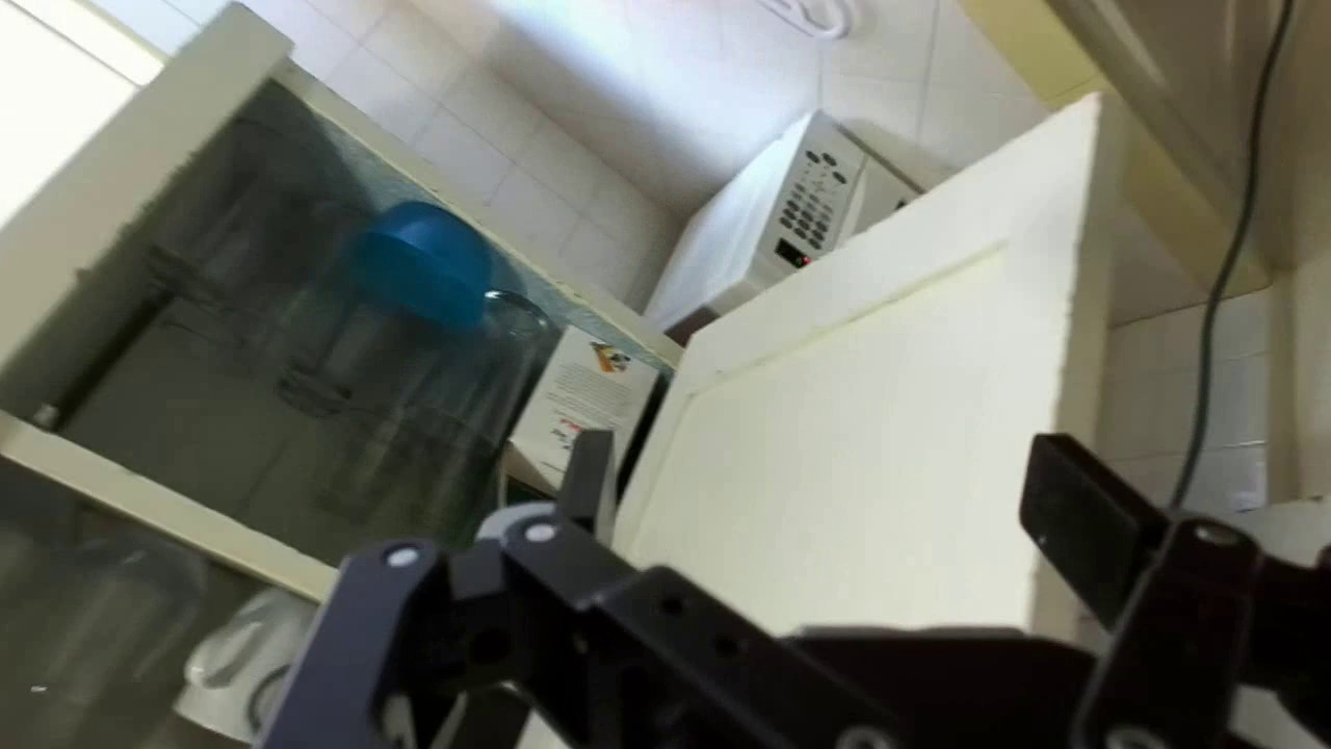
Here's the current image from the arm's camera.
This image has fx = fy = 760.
Measured across, the blue bowl comes to 11 cm.
The distance from the camera to the blue bowl is 60 cm.
